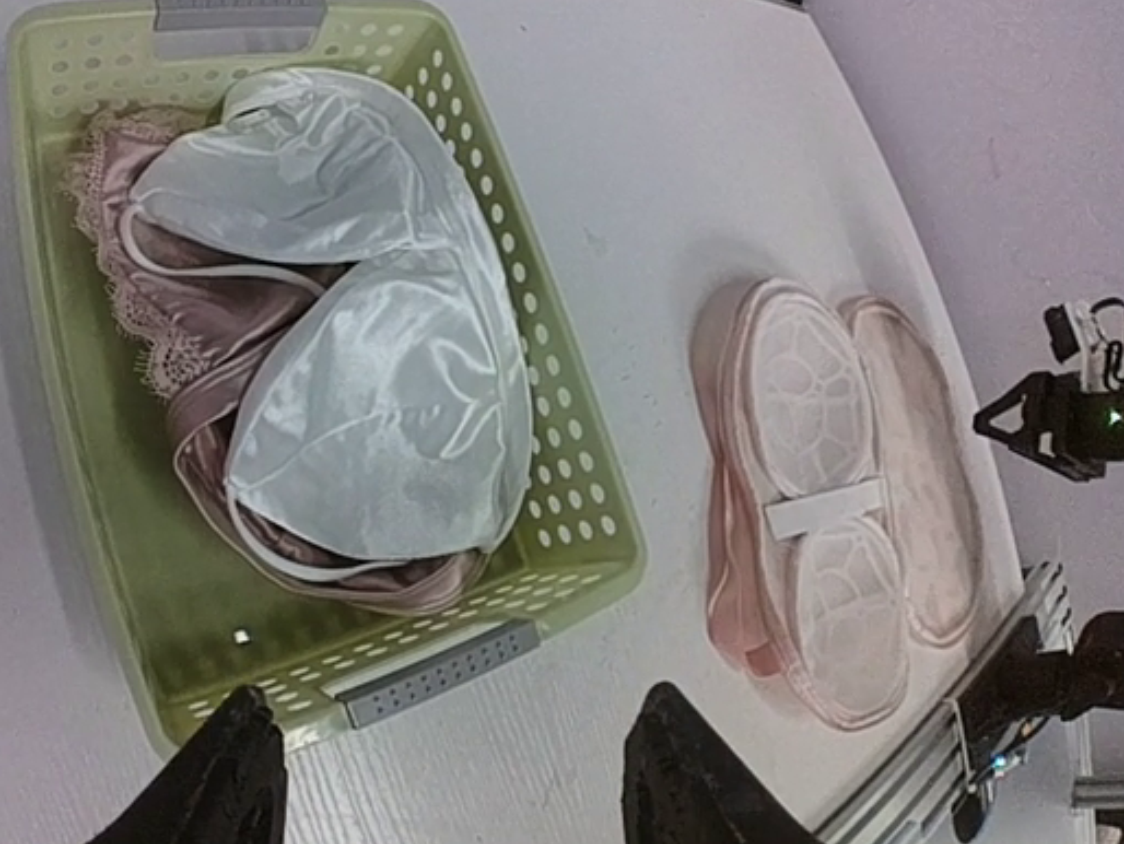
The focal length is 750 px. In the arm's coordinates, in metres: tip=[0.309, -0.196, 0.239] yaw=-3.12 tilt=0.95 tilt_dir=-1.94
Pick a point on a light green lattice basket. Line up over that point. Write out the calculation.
Light green lattice basket: at (204, 626)
Spot straight below the gripper: (203, 664)
Gap right in the picture ≈ -0.001 m
Gap up in the picture ≈ 0.016 m
Picture right, in the arm's axes = (cos(yaw), sin(yaw)) = (cos(-3.12), sin(-3.12)) = (-1.000, -0.022)
Picture up, in the arm's axes = (-sin(yaw), cos(yaw)) = (0.022, -1.000)
Move = gap right * picture right + gap up * picture up = -0.001 * (-1.000, -0.022) + 0.016 * (0.022, -1.000) = (0.001, -0.016) m
New position = tip + move = (0.309, -0.196) + (0.001, -0.016) = (0.310, -0.212) m
Distance to move = sqrt(0.001^2 + (-0.016)^2) = 0.016 m
Lined up already (within 0.02 m)? 0.016 < 0.02, so yes
